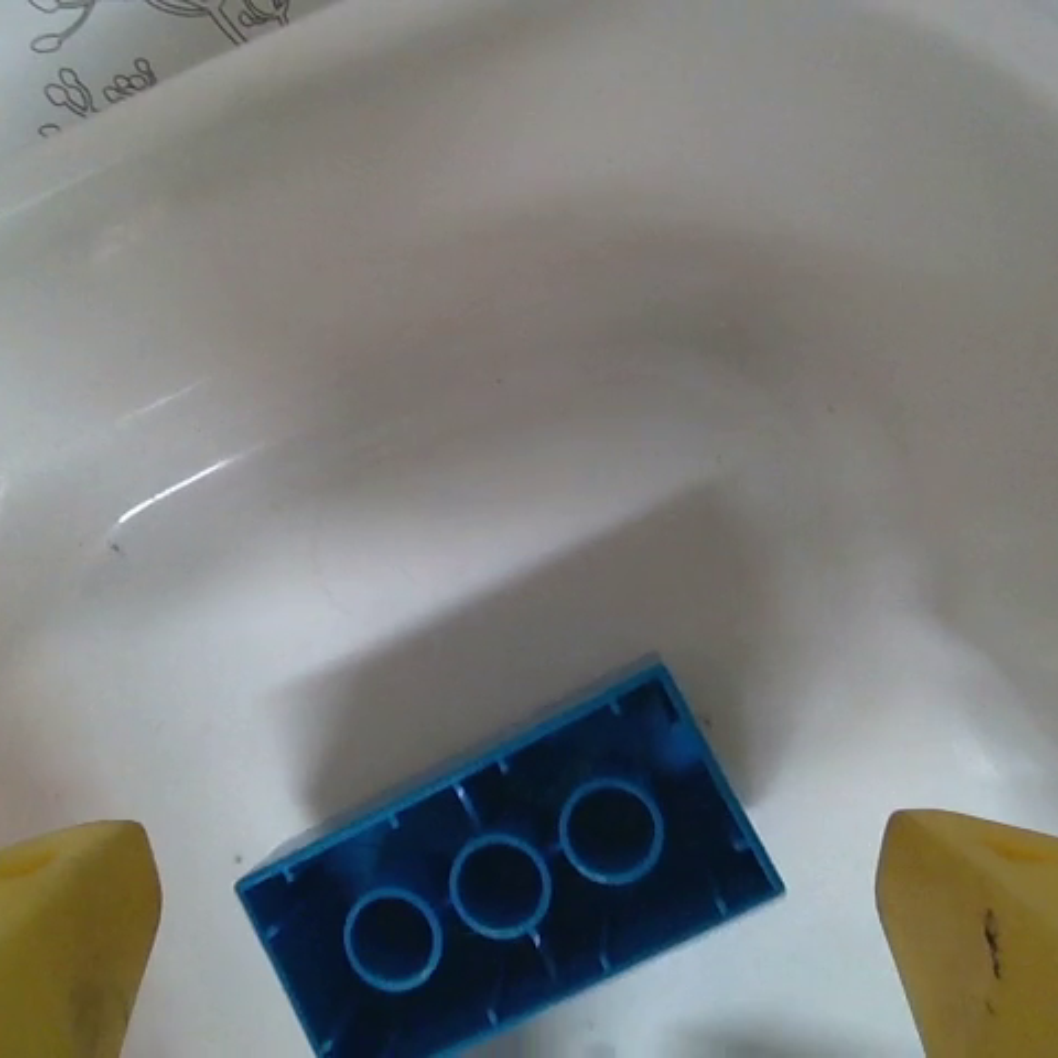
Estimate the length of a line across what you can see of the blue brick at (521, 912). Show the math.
Physical span ≈ 3.3 cm
Endpoints: (447, 765), (564, 998)
Span in the image = √((564 - 447)² + (998 - 765)²) = 261 px
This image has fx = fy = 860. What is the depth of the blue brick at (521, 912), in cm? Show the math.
Distance = focal length × physical span / span in the image = 860 × 3.3 / 261 = 10.9 cm
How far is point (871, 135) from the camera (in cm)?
12.8
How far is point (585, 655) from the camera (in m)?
0.13
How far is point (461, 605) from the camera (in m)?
0.13
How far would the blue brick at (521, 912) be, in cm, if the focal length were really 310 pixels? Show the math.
Distance = focal length × physical span / span in the image = 310 × 3.3 / 261 = 3.9 cm
